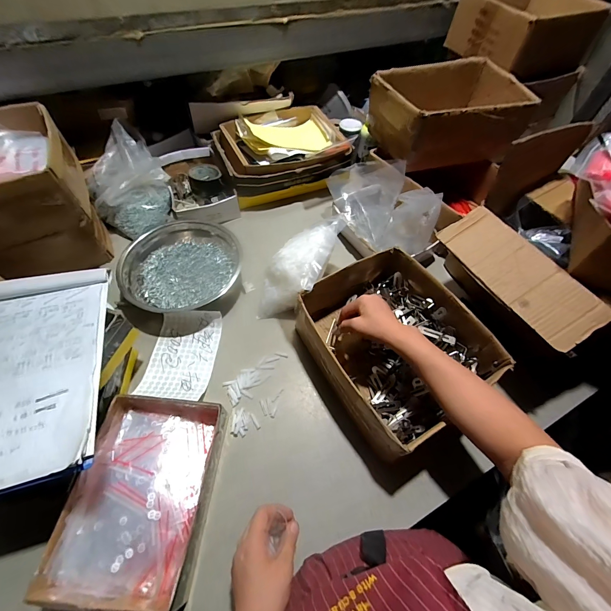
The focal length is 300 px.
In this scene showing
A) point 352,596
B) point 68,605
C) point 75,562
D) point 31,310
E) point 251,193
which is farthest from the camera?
point 251,193

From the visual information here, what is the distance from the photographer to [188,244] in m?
0.74

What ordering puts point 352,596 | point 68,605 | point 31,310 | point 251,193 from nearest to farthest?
point 352,596 → point 68,605 → point 31,310 → point 251,193

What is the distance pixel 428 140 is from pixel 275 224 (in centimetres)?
42.5

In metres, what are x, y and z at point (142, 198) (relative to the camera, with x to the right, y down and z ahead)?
(-0.395, -0.262, 0.748)

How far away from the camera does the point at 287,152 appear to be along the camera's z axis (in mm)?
796

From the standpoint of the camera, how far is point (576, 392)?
586mm

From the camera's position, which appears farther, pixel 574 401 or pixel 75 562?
pixel 574 401

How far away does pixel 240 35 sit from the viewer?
2.345ft

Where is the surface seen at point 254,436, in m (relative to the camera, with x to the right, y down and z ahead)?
(-0.089, 0.231, 0.532)

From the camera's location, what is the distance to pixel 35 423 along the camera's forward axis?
387 millimetres

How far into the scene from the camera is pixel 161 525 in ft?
1.38

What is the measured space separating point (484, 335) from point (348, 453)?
1.042ft

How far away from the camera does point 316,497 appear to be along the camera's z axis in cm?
48.8

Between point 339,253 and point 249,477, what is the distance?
1.763 feet

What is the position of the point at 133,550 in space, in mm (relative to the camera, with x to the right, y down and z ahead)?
(-229, 326, 408)

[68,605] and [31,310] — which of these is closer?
[68,605]

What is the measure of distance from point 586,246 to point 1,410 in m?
0.88

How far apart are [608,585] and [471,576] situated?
0.11m

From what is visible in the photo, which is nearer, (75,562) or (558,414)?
(75,562)

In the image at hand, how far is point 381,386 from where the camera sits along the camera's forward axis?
56.9 centimetres

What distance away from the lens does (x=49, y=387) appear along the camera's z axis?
0.41 metres

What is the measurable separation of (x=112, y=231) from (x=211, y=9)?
0.55 m
